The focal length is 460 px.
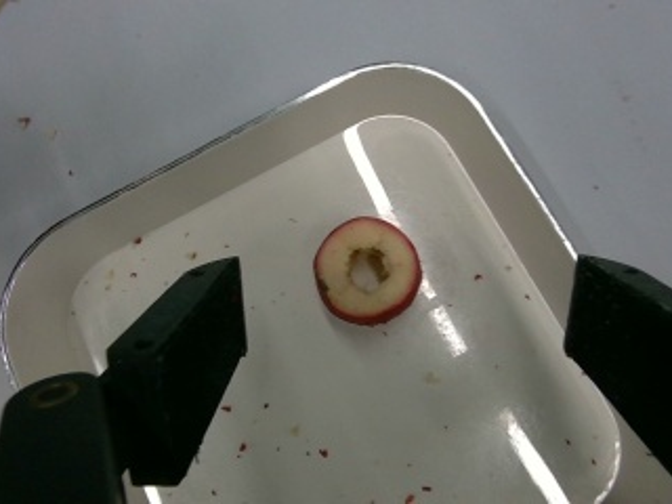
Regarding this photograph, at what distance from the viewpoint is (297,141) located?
0.146 metres

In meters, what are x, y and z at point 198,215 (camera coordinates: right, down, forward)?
(-0.044, -0.012, 0.149)

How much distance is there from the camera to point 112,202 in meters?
0.135

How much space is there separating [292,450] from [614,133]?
0.141m

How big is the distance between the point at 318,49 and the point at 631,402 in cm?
13.9

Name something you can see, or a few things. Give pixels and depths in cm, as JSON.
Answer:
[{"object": "shallow white rectangular tray", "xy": [484, 129], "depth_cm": 12.9}]

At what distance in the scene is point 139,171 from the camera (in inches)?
6.16

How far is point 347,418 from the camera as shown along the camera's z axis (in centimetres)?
13.2

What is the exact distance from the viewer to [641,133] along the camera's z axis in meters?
0.141

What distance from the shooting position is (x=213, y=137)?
0.156 meters

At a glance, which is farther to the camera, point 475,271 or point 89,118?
point 89,118

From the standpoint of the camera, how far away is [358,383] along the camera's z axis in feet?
0.439

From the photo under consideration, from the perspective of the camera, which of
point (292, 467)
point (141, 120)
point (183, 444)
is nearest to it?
point (183, 444)

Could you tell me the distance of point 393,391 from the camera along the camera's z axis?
13.2 cm

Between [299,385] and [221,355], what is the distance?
0.186ft

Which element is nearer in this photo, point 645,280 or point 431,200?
point 645,280

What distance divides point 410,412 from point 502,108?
3.99 inches

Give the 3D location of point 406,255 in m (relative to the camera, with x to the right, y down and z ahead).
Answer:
(0.019, 0.001, 0.121)
